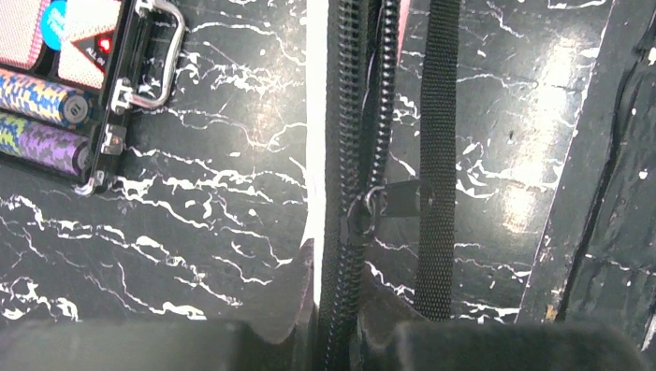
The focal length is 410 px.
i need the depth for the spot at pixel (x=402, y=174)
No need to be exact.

36 cm

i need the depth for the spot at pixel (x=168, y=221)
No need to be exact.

42 cm

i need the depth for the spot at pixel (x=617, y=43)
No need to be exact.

33 cm

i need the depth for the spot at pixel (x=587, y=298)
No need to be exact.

33 cm

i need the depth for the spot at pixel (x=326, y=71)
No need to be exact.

8 cm

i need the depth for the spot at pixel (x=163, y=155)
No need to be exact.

42 cm

